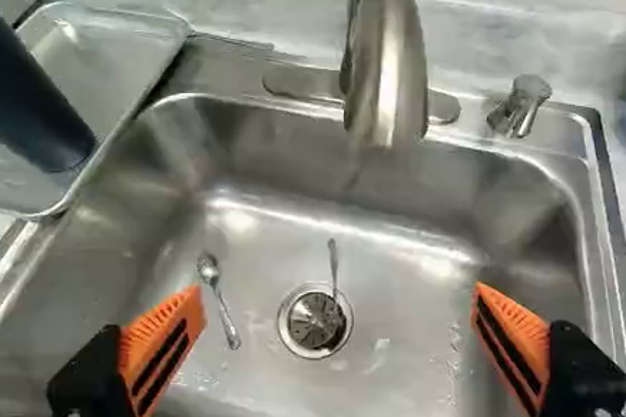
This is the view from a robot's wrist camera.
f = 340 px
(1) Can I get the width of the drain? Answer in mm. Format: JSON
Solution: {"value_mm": 113}
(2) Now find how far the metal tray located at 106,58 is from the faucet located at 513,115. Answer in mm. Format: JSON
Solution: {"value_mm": 547}
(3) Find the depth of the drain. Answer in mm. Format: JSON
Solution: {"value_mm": 524}
